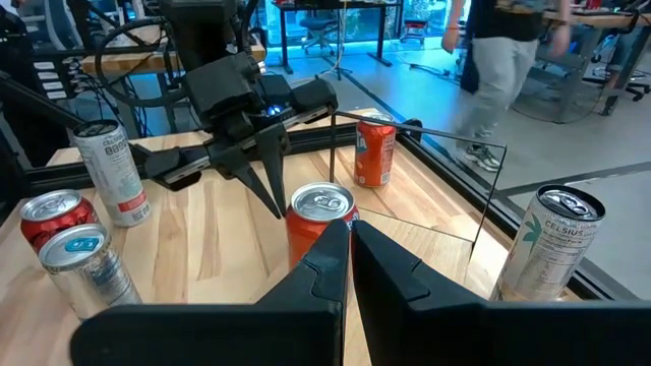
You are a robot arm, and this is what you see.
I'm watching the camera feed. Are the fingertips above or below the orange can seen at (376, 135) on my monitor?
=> Below
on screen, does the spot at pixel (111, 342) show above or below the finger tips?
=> Below
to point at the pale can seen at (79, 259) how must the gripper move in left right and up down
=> Left: 213 millimeters; down: 102 millimeters
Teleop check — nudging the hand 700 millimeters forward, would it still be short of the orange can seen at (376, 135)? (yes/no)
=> No
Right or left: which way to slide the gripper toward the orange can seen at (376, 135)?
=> Right
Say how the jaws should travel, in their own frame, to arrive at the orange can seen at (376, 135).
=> Right: 76 millimeters; down: 62 millimeters; forward: 431 millimeters
